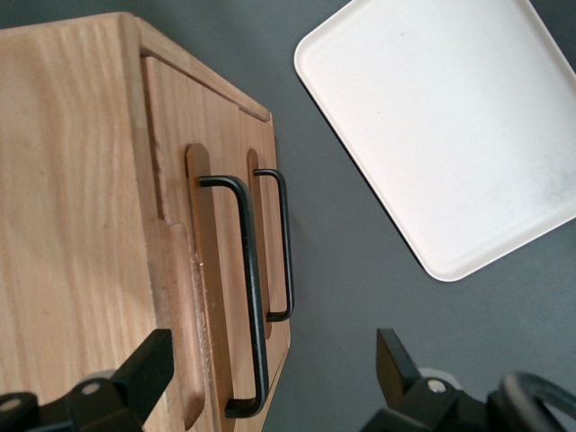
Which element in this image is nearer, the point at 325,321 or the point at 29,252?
the point at 29,252

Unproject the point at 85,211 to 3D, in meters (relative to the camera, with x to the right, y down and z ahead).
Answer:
(-0.105, -0.003, 0.174)

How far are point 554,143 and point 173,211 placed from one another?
463mm

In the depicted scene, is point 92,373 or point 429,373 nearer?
point 429,373

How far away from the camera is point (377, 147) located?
462mm

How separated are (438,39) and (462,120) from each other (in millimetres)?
105

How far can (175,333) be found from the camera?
0.638ft

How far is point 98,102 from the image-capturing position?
0.539ft

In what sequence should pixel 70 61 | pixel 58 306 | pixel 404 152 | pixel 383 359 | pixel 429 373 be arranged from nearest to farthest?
pixel 429 373 → pixel 383 359 → pixel 70 61 → pixel 58 306 → pixel 404 152

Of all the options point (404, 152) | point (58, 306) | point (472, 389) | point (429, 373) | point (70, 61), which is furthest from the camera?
point (472, 389)

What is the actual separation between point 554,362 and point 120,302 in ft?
1.80

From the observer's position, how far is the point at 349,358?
1.688ft

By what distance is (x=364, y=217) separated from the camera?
0.48 meters

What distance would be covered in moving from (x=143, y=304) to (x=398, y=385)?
0.13 meters

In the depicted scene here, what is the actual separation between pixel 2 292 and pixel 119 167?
0.342ft

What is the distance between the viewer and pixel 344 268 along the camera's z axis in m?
0.49

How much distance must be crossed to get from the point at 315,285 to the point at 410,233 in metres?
0.15

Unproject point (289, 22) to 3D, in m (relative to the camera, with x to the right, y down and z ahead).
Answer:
(-0.004, -0.258, 0.459)

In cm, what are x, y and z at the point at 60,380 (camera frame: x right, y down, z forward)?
(-13.0, 9.2, 19.2)

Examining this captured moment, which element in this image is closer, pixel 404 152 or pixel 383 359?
pixel 383 359

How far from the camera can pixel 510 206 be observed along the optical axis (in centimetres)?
44.4

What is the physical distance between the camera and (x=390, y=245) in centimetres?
47.9

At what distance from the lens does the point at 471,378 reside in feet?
1.59
